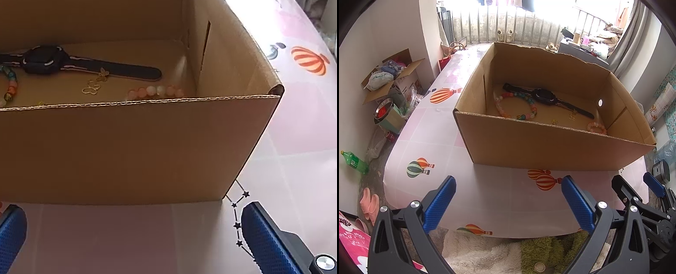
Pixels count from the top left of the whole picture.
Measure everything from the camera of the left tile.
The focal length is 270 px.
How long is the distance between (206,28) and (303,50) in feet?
0.711

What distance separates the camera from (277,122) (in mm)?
253

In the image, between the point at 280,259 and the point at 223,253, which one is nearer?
the point at 280,259

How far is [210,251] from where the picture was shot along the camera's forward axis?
0.177 m

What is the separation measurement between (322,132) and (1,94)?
0.349m

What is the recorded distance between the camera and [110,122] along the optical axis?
111 millimetres

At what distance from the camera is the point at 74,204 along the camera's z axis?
188 millimetres

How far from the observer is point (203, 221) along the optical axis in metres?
0.190

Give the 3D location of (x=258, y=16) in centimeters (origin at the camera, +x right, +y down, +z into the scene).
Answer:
(15.0, -19.1, 38.6)

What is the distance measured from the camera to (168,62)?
0.295m

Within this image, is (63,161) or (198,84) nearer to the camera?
(63,161)

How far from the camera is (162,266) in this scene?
0.552 feet

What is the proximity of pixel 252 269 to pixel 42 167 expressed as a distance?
0.515 feet

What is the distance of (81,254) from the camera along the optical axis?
0.167 meters

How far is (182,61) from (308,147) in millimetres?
167

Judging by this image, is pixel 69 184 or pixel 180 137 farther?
pixel 69 184

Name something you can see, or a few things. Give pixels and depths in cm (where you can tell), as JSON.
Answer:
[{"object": "black watch", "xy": [49, 60], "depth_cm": 27.0}, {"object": "pink bead bracelet", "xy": [157, 92]}, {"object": "open cardboard box", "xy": [63, 152], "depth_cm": 12.8}]

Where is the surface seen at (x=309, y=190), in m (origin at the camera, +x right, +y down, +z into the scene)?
(0.125, 0.046, 0.210)
